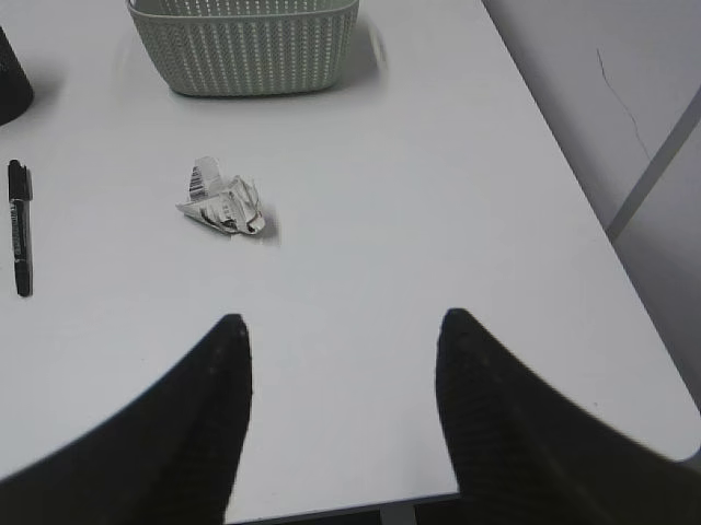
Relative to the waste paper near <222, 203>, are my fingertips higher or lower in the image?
lower
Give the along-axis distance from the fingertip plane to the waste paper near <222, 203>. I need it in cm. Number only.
29.7
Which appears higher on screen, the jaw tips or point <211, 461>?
the jaw tips
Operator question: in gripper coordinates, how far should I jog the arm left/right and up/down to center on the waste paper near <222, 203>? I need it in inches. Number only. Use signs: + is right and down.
(-3.6, 2.9)
